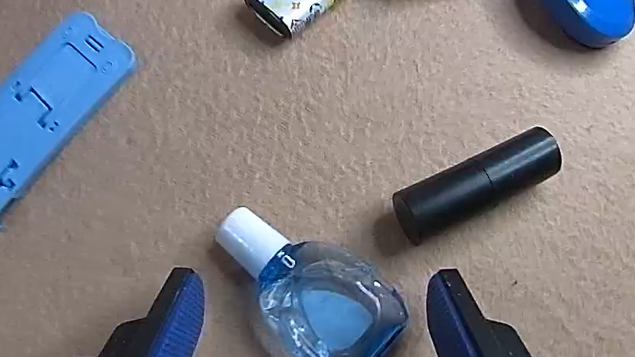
Does dragging the black tube rightward take it away from the middle of the image?
=> yes
Counting objects from the left edge of the photo, would the black tube be counted before the white cap seen at (252, 241)?
=> no
With y pointing up, when moving the mouse from the black tube to the white cap seen at (252, 241), is the vertical offset positive or negative?
=> negative
